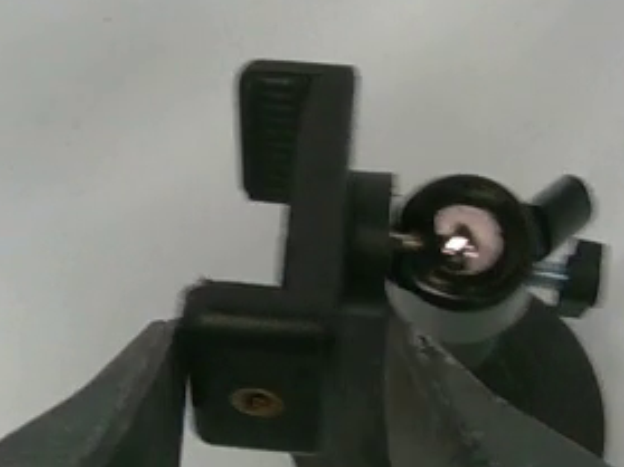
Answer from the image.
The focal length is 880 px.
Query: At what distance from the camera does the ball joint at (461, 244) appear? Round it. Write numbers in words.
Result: Six inches.
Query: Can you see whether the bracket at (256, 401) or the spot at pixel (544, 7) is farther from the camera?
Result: The spot at pixel (544, 7).
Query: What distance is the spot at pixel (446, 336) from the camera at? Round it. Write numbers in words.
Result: Seven inches.
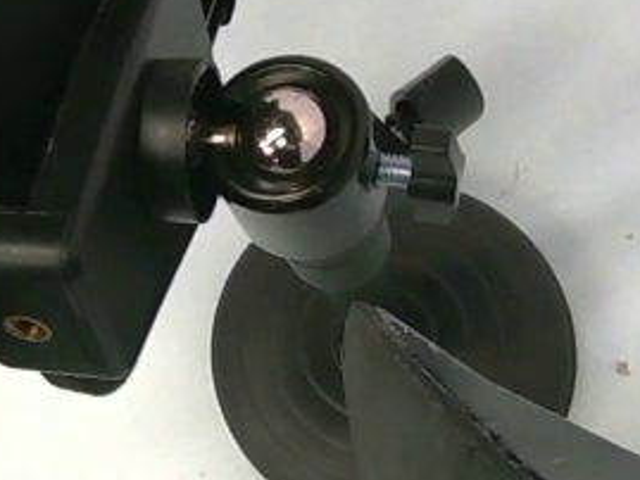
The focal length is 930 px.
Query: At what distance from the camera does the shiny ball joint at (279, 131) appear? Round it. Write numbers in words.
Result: Six inches.
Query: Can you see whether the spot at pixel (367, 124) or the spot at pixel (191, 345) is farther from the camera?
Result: The spot at pixel (191, 345).
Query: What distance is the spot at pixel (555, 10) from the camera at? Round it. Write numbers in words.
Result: Thirteen inches.
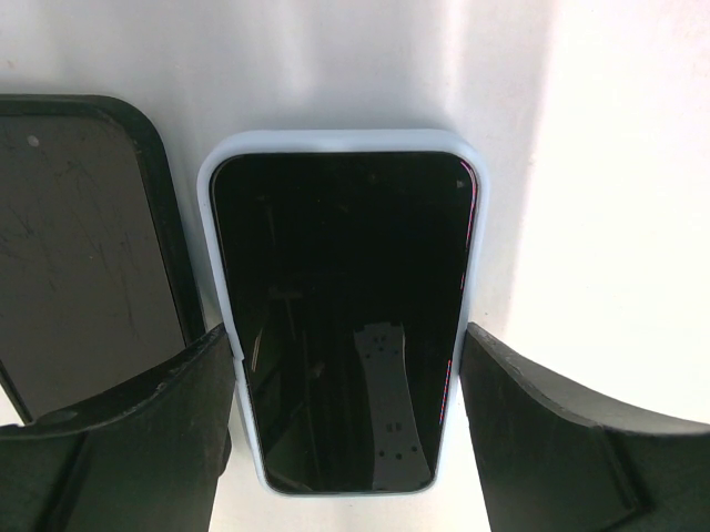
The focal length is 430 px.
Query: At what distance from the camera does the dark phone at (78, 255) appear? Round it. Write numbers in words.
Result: Five inches.
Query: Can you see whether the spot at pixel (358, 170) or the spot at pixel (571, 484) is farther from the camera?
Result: The spot at pixel (358, 170).
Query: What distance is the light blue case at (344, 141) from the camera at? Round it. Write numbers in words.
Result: Four inches.
